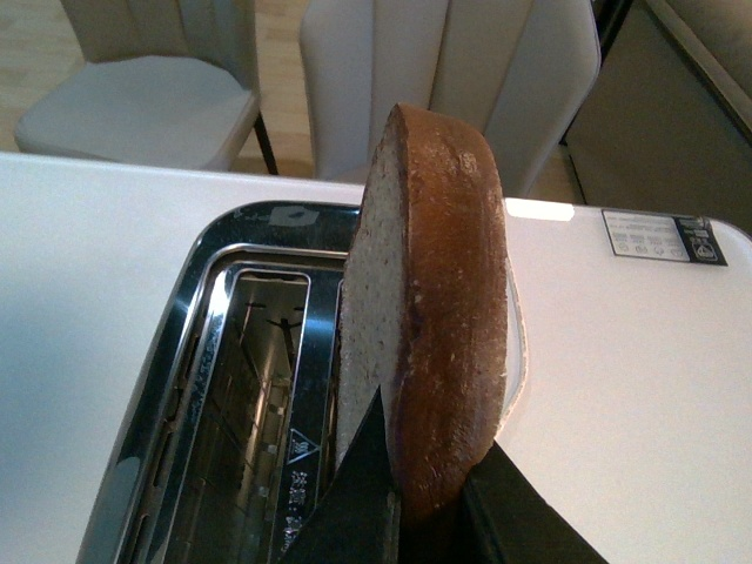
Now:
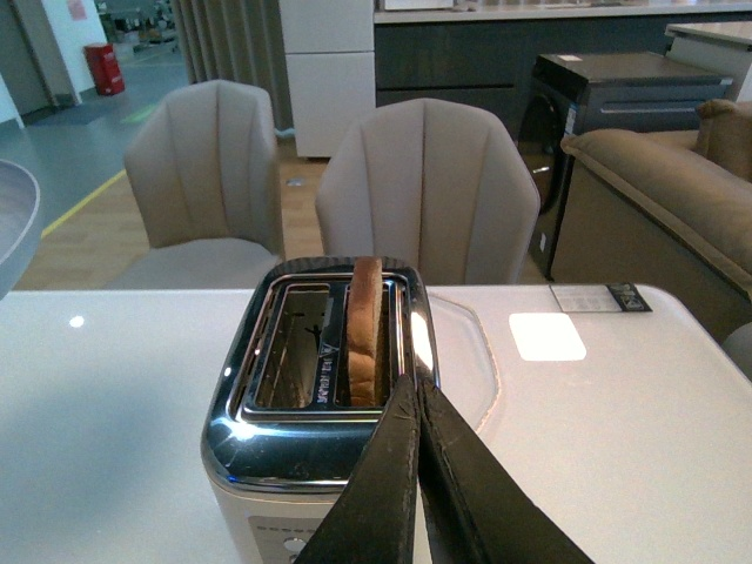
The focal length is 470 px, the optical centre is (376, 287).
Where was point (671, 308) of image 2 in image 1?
[749, 263]
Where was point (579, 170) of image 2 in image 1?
[638, 12]
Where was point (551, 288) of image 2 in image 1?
[604, 214]
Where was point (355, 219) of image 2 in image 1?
[352, 63]
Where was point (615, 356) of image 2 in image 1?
[673, 328]
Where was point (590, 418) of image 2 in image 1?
[634, 422]
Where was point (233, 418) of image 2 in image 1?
out of view
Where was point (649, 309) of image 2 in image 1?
[723, 262]
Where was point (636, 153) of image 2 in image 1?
[728, 0]
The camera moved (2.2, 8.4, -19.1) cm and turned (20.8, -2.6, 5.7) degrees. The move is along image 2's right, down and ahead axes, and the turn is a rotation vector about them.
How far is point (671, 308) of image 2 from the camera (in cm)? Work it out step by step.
Same point in image 1: (749, 263)
Lens distortion: small
Without the rotation = (749, 263) rotated by (-20.8, 2.6, -5.7) degrees = (803, 399)
Shift in x = 803 - 671 = 132 px
Pixels from centre = 803 - 376 = 427 px
Depth = (focal length × move right - pixels from centre × move ahead) / shift = (470 × 2.2 - 427 × (-19.1)) / 132 = (1034 - (-8155.7)) / 132 = 9189.7 / 132 = 69.6 cm
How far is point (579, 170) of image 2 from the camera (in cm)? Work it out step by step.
Same point in image 1: (638, 12)
Lens distortion: small
Without the rotation = (638, 12) rotated by (-20.8, 2.6, -5.7) degrees = (611, 183)
Shift in x = 611 - 579 = 32 px
Pixels from centre = 611 - 376 = 235 px
Depth = (focal length × move right - pixels from centre × move ahead) / shift = (470 × 2.2 - 235 × (-19.1)) / 32 = (1034 - (-4488.5)) / 32 = 5522.5 / 32 = 172.6 cm
